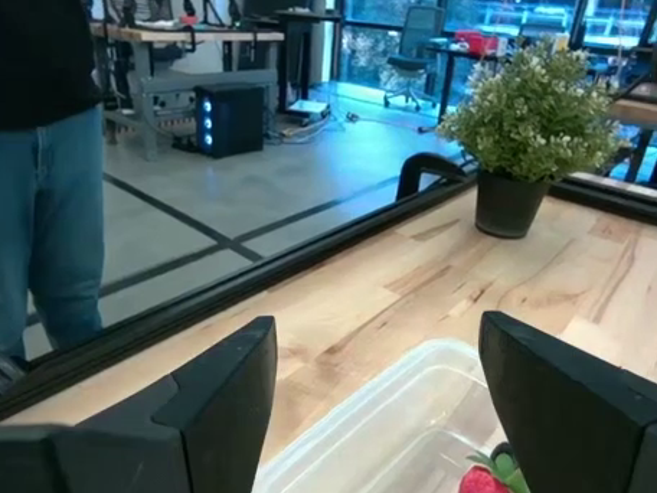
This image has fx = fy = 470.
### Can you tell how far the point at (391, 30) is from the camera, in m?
I'd say 4.562 m.

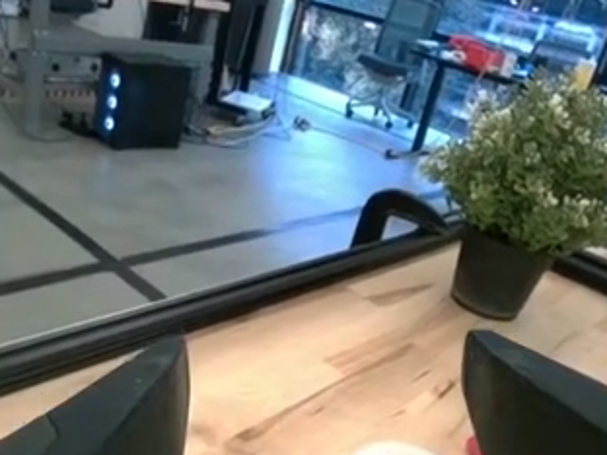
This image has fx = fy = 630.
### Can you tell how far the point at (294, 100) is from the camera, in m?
I'd say 4.990 m.

